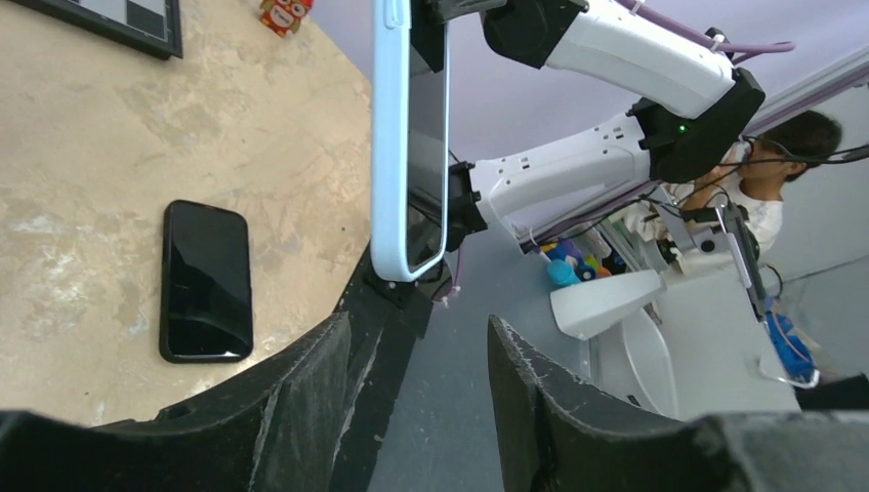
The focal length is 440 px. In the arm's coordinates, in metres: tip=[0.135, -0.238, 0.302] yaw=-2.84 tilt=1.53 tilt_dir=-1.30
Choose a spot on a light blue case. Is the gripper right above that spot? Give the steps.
Light blue case: at (381, 220)
Where the gripper would land: (142, 466)
Error right in the image ≈ -0.026 m, ignoring height (the point only appears right of the landing spot because of the viewpoint)
Error up in the image ≈ 0.023 m
Image right, in the arm's axes = (cos(yaw), sin(yaw)) = (cos(-2.84), sin(-2.84)) = (-0.955, -0.297)
Image up, in the arm's axes = (-sin(yaw), cos(yaw)) = (0.297, -0.955)
Move = error right × image right + error up × image up = -0.026 × (-0.955, -0.297) + 0.023 × (0.297, -0.955) = (0.032, -0.014) m
Target = tip + move = (0.135, -0.238) + (0.032, -0.014) = (0.167, -0.252) m
Distance to move = √(0.032² + (-0.014)²) = 0.035 m
Lined up (within 0.02 m)? 0.035 ≥ 0.02, so no
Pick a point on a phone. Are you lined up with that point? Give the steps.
Phone: at (206, 301)
Where the gripper would land: (142, 466)
Error right in the image ≈ -0.002 m
Error up in the image ≈ 0.132 m
Image right, in the arm's axes = (cos(yaw), sin(yaw)) = (cos(-2.84), sin(-2.84)) = (-0.955, -0.297)
Image up, in the arm's axes = (-sin(yaw), cos(yaw)) = (0.297, -0.955)
Move = error right × image right + error up × image up = -0.002 × (-0.955, -0.297) + 0.132 × (0.297, -0.955) = (0.041, -0.125) m
Target = tip + move = (0.135, -0.238) + (0.041, -0.125) = (0.176, -0.363) m
Distance to move = √(0.041² + (-0.125)²) = 0.132 m
Lined up (within 0.02 m)? 0.132 ≥ 0.02, so no
